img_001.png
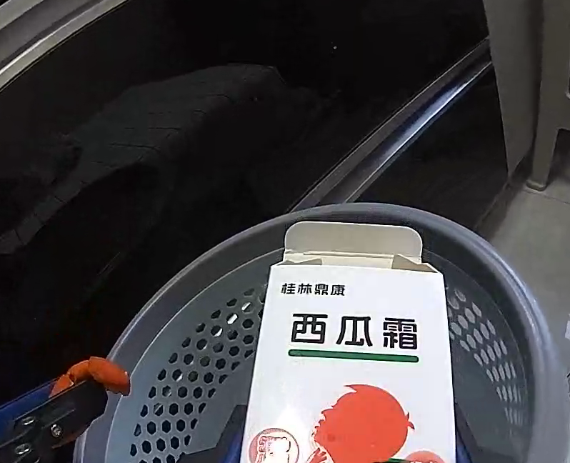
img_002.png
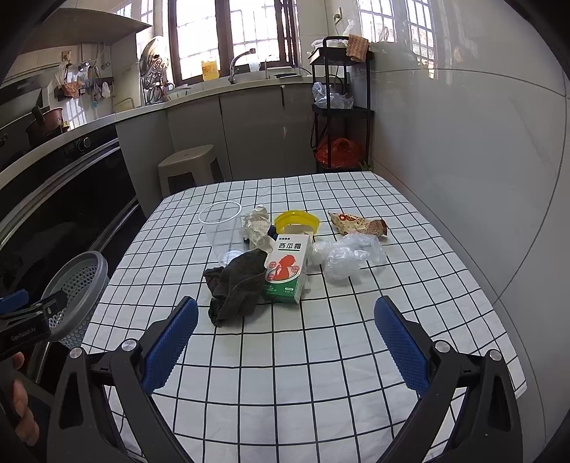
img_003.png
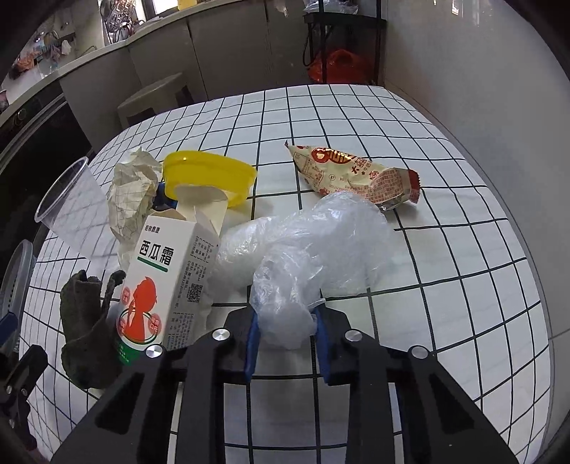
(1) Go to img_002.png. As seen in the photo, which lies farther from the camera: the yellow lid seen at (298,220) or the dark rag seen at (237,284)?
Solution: yellow lid
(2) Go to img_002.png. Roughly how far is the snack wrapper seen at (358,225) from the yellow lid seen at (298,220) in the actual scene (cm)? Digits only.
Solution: 12.5
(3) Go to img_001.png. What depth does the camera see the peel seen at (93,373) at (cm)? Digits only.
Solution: 17.8
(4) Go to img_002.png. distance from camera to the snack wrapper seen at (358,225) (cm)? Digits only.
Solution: 39.6
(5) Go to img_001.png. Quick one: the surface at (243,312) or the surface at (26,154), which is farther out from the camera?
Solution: surface at (243,312)
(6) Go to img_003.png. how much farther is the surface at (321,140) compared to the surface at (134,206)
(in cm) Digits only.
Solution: 9.3
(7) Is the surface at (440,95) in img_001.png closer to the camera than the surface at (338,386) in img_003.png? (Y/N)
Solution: N.
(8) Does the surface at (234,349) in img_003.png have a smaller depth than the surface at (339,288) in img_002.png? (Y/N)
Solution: Y.
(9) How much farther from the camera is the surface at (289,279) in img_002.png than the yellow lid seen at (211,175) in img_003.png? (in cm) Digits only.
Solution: 15.5
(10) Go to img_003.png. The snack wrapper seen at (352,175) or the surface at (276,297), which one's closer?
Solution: surface at (276,297)
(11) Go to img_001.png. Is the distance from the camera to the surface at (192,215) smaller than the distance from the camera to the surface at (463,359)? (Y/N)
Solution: N.
